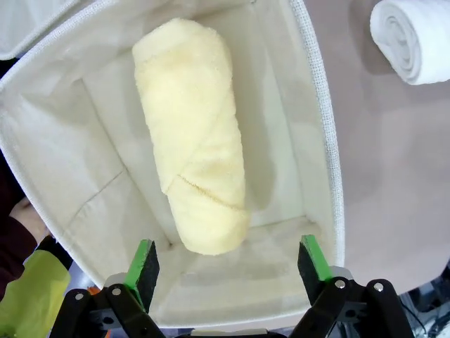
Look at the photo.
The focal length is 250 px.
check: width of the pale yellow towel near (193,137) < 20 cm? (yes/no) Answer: yes
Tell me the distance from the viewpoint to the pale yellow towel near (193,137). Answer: Estimated at 21.0 cm.
